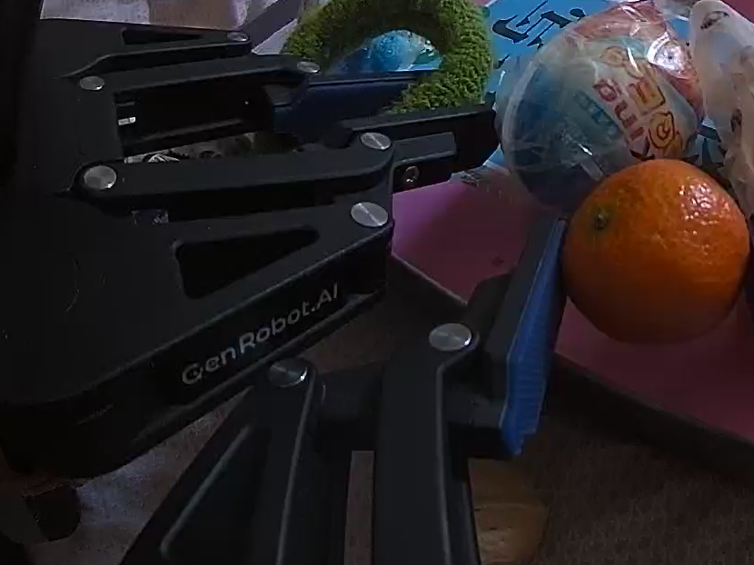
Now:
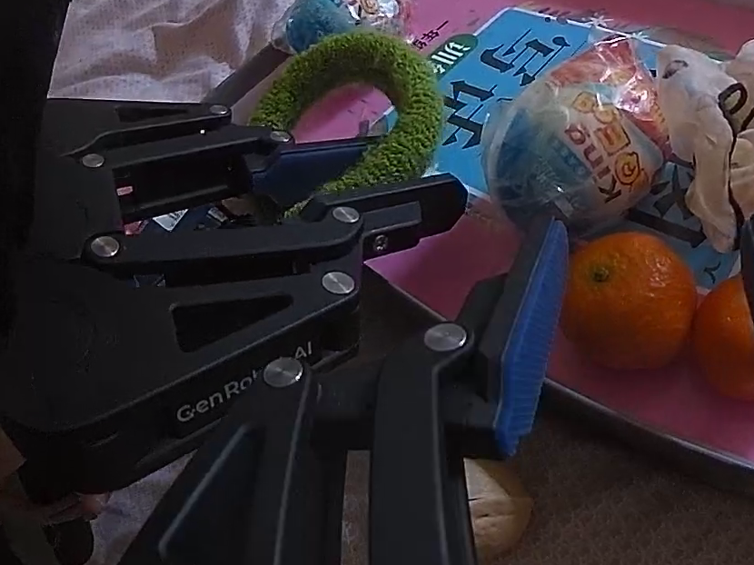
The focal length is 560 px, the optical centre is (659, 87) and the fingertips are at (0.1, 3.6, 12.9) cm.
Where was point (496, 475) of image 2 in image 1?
[505, 478]
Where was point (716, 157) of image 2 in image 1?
out of view
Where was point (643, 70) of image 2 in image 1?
[674, 29]
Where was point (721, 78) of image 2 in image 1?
out of view
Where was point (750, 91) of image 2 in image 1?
out of view
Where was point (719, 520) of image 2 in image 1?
out of view
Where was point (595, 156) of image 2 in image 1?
[627, 115]
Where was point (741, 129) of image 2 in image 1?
out of view
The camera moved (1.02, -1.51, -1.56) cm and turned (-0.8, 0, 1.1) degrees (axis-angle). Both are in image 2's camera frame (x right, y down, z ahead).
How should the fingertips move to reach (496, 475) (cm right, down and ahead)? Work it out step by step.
Same point in image 1: (505, 478)
Lens distortion: too large to triangulate
Estimated depth: about 11.4 cm
Right of the camera: about -4.2 cm
Down from the camera: about 10.0 cm
From the fingertips = (right, down, depth) - fingertips = (-4.2, 10.0, 11.4) - (0.1, 3.6, 12.9) = (-4.3, 6.4, -1.5) cm
Would the fingertips close on that exact spot? no
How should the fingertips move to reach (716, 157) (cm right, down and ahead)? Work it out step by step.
Same point in image 1: out of view, so can't triangulate
Estimated depth: about 14.9 cm
Right of the camera = (x - centre x) * depth / focal length = (716 - 659) * 14.9 / 560 = 1.5 cm
Down from the camera = (y - centre y) * depth / focal length = (157 - 87) * 14.9 / 560 = 1.9 cm
From the fingertips = (right, down, depth) - fingertips = (1.5, 1.9, 14.9) - (0.1, 3.6, 12.9) = (1.4, -1.7, 2.0) cm
Would the fingertips close on that exact spot? no
